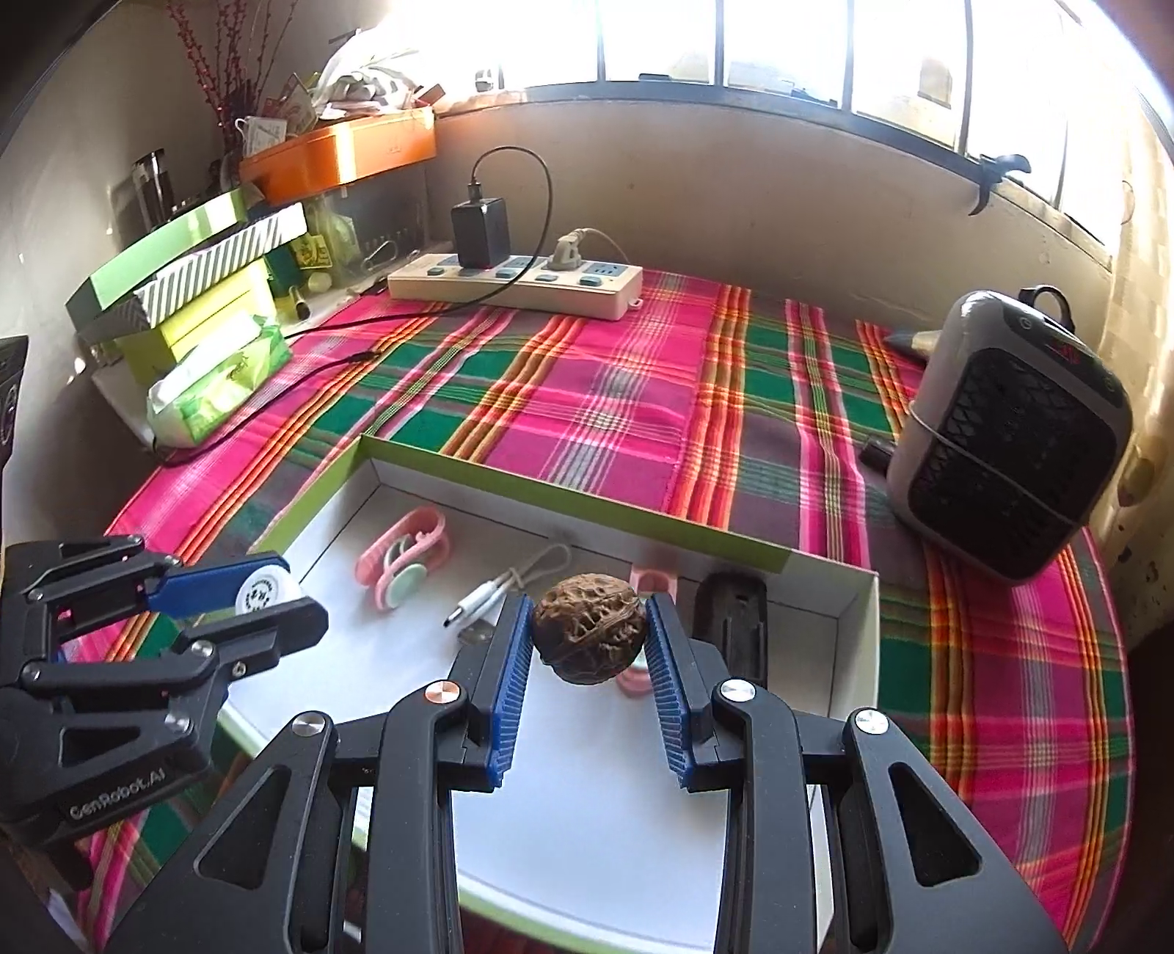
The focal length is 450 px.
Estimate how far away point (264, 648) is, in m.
0.102
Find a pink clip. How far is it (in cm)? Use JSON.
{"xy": [404, 556], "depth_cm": 17.5}
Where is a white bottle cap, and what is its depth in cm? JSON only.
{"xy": [266, 591], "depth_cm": 12.5}
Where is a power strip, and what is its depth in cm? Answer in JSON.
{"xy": [522, 289], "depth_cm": 36.0}
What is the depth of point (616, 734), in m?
0.142
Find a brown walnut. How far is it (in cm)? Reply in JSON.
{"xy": [588, 626], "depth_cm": 10.5}
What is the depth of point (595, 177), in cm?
44.2
